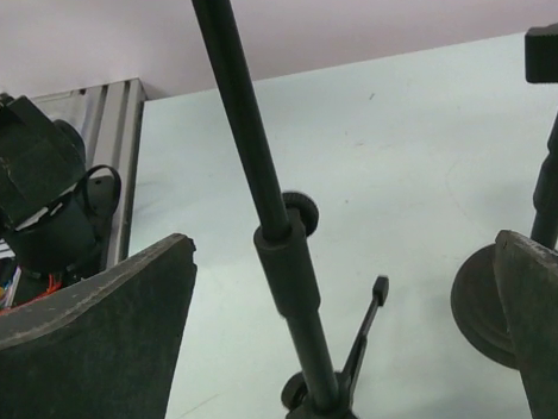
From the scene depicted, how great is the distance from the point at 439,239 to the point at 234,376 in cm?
20.1

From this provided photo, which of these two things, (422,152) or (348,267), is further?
(422,152)

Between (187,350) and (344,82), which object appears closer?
(187,350)

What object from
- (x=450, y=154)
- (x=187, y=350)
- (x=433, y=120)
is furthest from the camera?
(x=433, y=120)

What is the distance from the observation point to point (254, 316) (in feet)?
1.361

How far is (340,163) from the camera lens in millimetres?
527

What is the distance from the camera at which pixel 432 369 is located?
354 millimetres

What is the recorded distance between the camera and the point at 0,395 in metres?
0.072

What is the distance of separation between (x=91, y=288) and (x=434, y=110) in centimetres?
52.4

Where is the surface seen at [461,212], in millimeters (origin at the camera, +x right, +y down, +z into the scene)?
(166, 3, 451)

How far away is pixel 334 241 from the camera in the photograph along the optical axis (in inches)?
17.90

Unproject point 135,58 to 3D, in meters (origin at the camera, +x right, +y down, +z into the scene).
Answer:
(-0.188, -0.200, 0.697)

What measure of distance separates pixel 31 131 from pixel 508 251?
0.363 m

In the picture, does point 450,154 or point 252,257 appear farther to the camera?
point 450,154

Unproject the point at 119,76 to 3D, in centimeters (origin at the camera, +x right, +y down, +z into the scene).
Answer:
(-21.1, -17.9, 71.2)

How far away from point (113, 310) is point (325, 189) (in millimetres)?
408

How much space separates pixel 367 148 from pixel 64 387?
0.477m

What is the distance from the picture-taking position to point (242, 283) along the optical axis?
0.439m

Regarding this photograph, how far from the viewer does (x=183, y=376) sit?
15.30 inches

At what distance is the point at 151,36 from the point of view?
0.678 metres

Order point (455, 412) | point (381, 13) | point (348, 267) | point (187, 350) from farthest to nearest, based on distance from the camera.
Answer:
point (381, 13) > point (348, 267) > point (187, 350) > point (455, 412)

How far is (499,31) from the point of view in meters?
0.725
